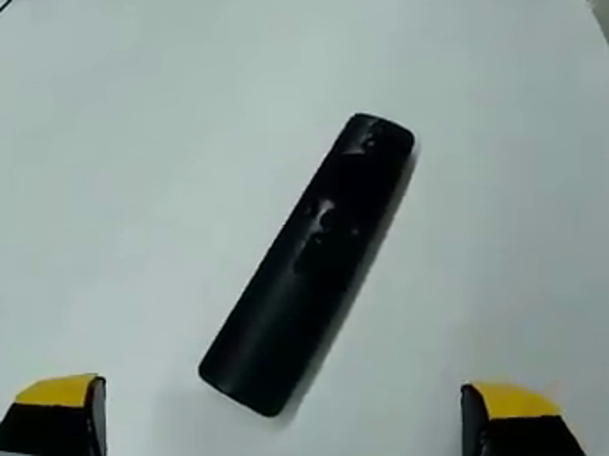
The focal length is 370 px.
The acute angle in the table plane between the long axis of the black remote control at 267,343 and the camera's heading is 31 degrees.
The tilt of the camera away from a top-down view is 26 degrees.
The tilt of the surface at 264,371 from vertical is 80 degrees.
